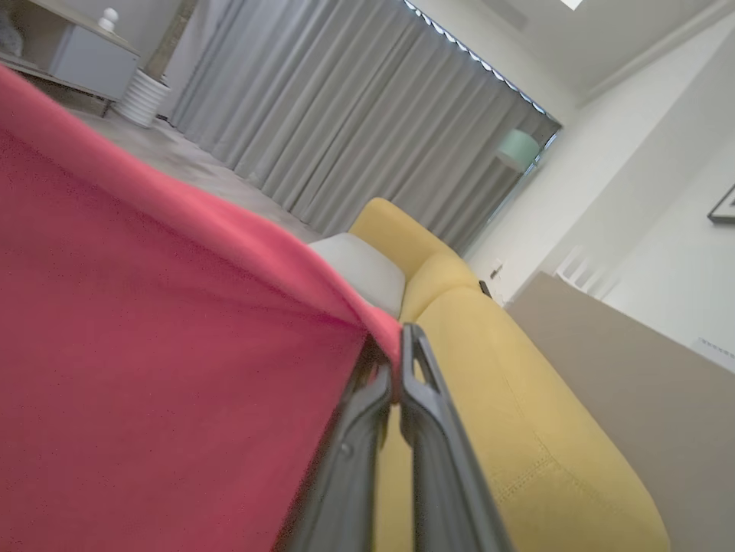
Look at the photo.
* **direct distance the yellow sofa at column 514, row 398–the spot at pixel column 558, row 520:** 18.6 centimeters
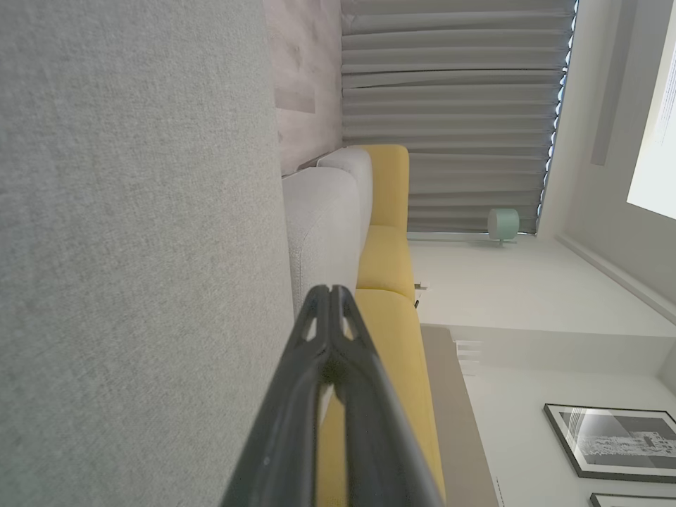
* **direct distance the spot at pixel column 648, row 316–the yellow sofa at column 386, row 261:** 163.8 centimeters
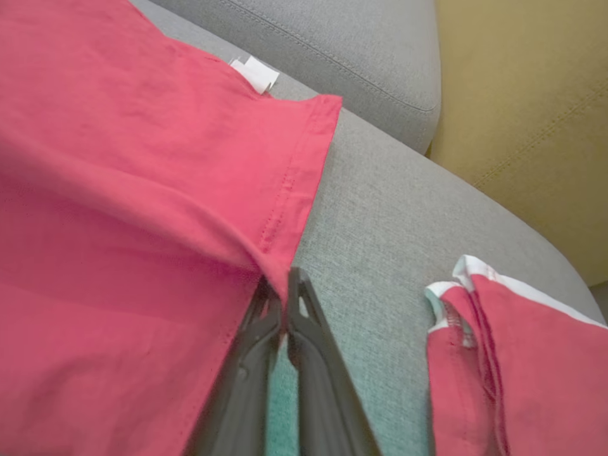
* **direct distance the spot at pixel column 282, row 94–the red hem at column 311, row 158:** 9.1 centimeters
